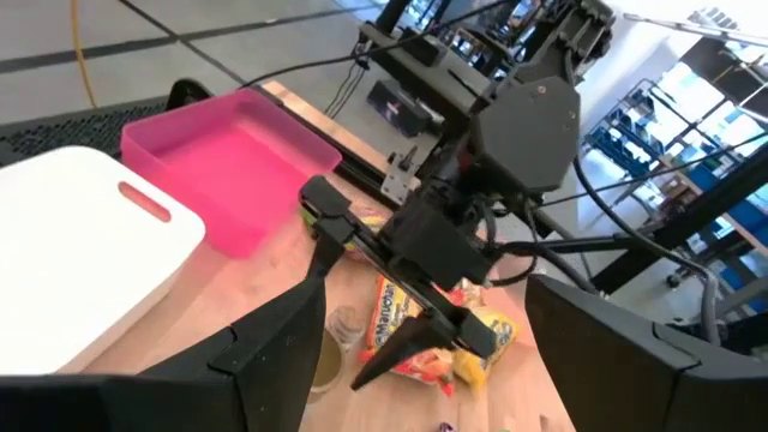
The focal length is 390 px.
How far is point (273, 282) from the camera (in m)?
0.46
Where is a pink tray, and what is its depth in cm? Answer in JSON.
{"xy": [225, 151], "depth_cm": 57.3}
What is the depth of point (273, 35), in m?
3.31
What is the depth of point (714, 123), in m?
4.53
